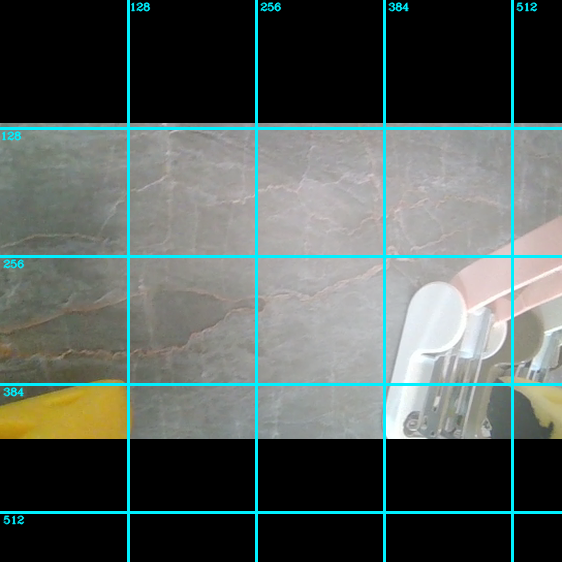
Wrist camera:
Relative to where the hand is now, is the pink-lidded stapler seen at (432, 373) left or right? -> right
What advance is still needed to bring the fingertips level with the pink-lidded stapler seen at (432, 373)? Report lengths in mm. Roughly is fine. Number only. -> 48
